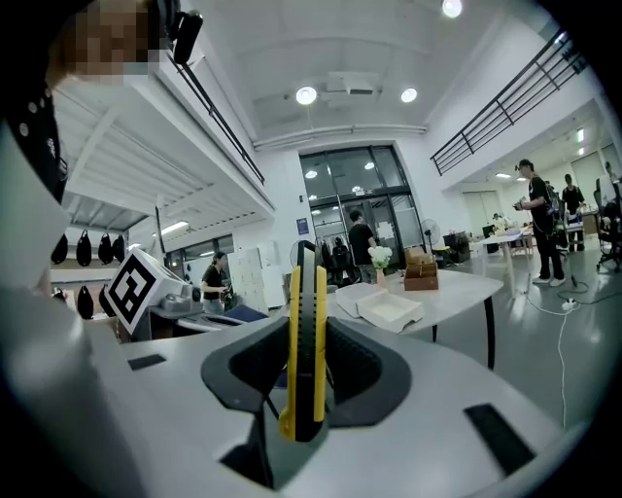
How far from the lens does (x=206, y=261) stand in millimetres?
4204

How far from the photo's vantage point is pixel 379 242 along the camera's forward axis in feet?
13.841

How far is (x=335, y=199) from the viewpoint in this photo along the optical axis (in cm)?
427.3

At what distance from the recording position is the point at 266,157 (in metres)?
4.179

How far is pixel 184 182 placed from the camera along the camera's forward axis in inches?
71.53

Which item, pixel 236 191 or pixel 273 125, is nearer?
pixel 236 191

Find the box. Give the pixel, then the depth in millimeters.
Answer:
(389,307), 609 millimeters

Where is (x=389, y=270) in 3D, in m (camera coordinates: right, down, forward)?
(2.361, 0.739, 4.170)

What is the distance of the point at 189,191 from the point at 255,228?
6.792 feet

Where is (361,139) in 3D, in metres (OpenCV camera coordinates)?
(1.614, -3.558, 4.090)

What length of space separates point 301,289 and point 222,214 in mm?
4258

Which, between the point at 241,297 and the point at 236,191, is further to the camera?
the point at 241,297

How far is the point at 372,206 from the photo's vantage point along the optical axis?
4.334 metres

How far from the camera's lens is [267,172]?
162.80 inches

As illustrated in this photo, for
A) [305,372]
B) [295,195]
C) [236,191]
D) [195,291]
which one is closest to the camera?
[305,372]

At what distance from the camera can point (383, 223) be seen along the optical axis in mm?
4282

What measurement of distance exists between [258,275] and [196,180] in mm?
2502

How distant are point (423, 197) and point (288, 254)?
4565 mm
